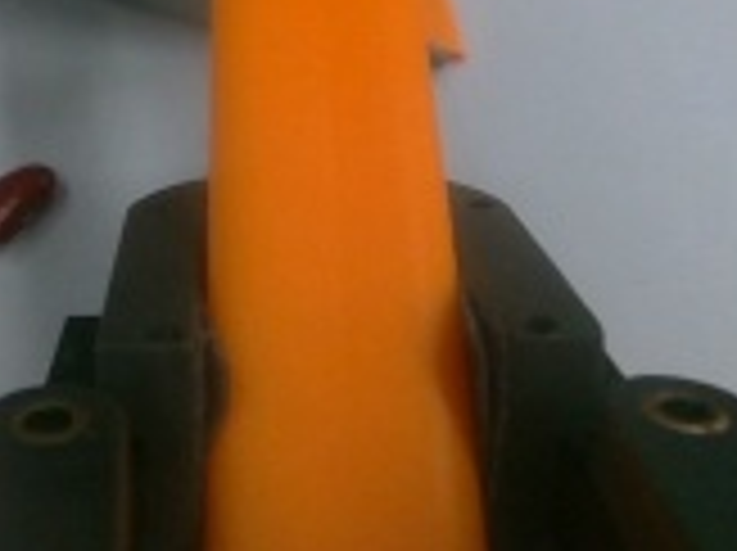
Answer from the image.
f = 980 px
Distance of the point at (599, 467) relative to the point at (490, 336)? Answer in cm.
1.2 centimeters
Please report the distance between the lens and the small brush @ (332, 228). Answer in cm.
7.3 centimeters
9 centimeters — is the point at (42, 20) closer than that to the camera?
no
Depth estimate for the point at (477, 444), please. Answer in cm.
8.0 centimeters
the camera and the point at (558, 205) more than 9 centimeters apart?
yes
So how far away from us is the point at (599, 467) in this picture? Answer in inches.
2.9 inches
